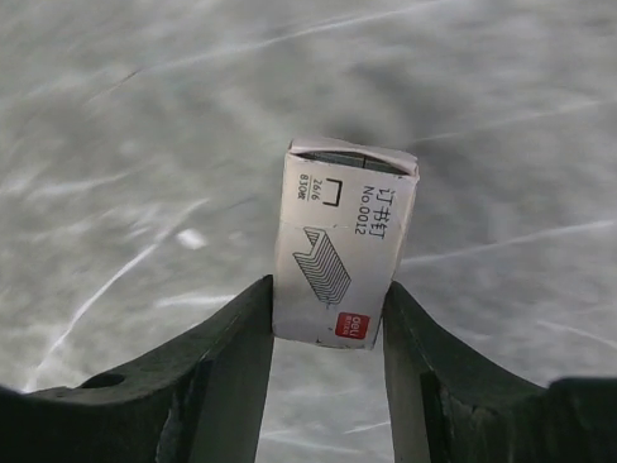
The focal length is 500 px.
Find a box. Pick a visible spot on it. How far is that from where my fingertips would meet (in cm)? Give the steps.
Where the fingertips would meet: at (326, 293), depth ≈ 14.9 cm
Box: at (345, 244), depth ≈ 12.6 cm
Forward = object depth − fingertip depth = 12.6 − 14.9 = -2.3 cm
Right of the fingertips ≈ 0.6 cm
Down from the fingertips ≈ -1.5 cm
Total distance = √(forward² + right² + down²) = √((-2.3)² + 0.6² + (-1.5)²) = 2.8 cm
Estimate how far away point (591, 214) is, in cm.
15.2
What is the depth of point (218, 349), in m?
0.092
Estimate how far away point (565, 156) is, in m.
0.143
